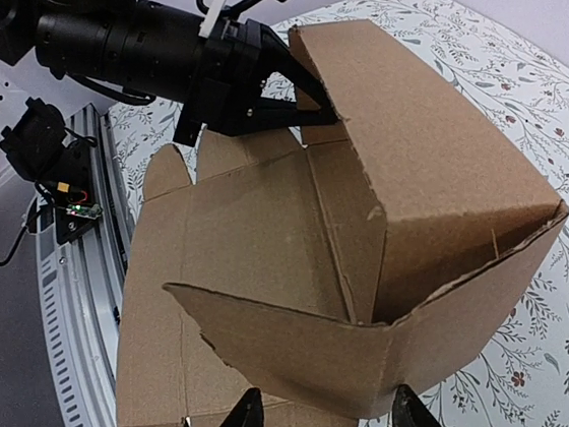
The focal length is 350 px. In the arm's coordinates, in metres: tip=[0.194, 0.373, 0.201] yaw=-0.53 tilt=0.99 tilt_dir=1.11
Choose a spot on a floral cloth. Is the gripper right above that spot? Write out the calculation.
Floral cloth: pixel (552, 395)
Going straight down, the gripper lands at: (351, 410)
Error right in the picture ≈ 0.181 m
Error up in the picture ≈ -0.014 m (as if seen from straight overhead; perspective puts the point's pixel above the landing spot)
Picture right, in the arm's axes = (cos(yaw), sin(yaw)) = (cos(-0.53), sin(-0.53)) = (0.863, -0.506)
Picture up, in the arm's axes = (-sin(yaw), cos(yaw)) = (0.506, 0.863)
Move = error right · picture right + error up · picture up = 0.181 · (0.863, -0.506) + (-0.014) · (0.506, 0.863) = (0.149, -0.104) m
New position = tip + move = (0.194, 0.373) + (0.149, -0.104) = (0.343, 0.269) m
Distance to move = √(0.149² + (-0.104)²) = 0.182 m
Lined up (within 0.02 m)? 0.182 ≥ 0.02, so no
